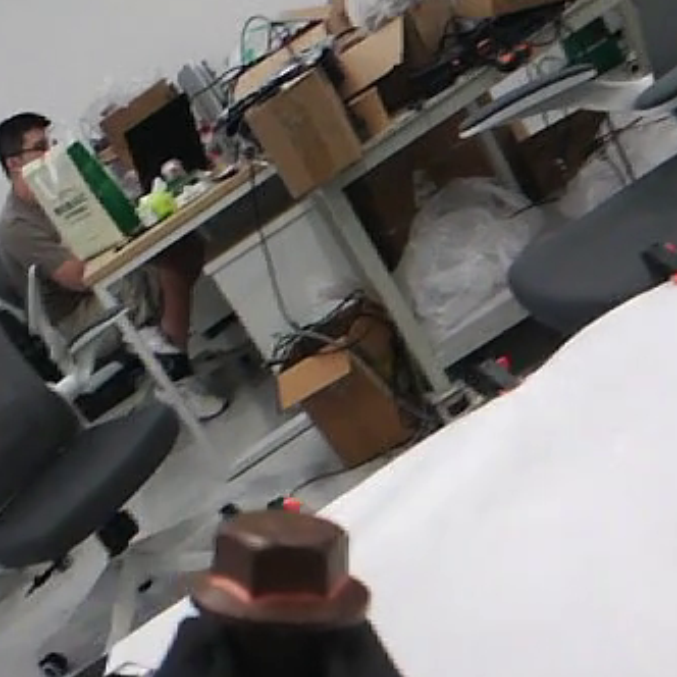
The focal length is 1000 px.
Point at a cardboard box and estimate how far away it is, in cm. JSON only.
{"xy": [304, 135], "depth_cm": 190.9}
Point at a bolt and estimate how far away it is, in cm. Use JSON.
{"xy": [278, 574], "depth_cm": 10.1}
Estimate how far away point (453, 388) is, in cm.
219.0
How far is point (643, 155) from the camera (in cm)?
208.7
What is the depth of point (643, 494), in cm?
44.1
